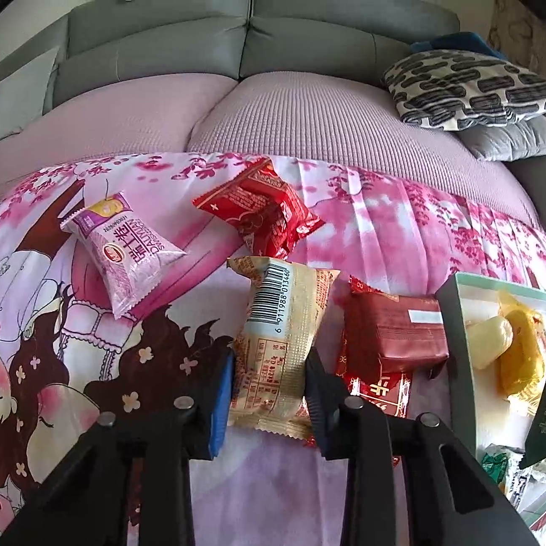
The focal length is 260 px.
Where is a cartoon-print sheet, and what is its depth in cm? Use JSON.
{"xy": [69, 348], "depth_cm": 13.8}
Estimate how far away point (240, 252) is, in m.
0.189
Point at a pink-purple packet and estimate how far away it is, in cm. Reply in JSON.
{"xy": [127, 252], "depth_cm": 14.8}
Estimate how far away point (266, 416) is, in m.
0.112
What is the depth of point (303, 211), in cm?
17.2
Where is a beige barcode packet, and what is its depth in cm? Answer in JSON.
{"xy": [278, 331], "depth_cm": 11.4}
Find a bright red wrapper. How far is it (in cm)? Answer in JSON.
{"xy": [263, 211], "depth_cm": 16.3}
